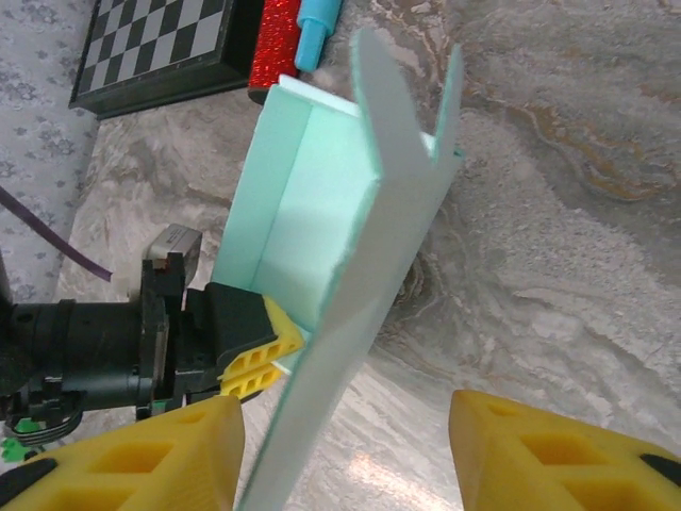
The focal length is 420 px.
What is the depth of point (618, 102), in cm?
22.6
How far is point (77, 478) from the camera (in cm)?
6.0
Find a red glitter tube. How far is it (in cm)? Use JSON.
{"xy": [280, 32], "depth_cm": 35.7}
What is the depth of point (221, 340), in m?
0.22
